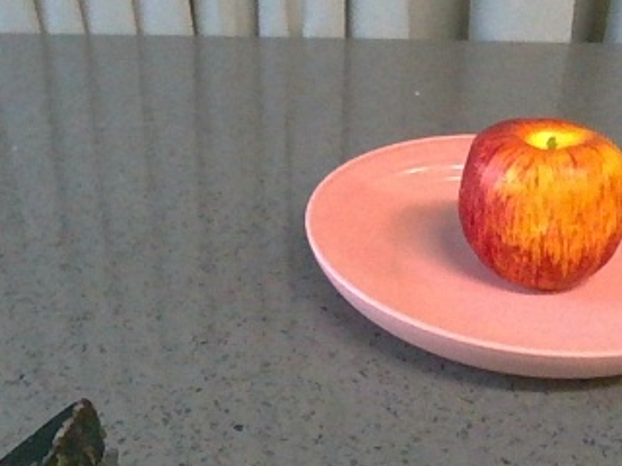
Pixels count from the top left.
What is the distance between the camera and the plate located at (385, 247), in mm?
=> 365mm
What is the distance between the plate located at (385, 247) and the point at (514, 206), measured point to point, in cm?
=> 7.8cm
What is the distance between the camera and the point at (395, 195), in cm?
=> 39.9cm
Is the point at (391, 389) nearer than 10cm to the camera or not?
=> no
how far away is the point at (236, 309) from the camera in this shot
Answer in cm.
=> 33.0cm
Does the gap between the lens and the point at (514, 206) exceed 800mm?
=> no
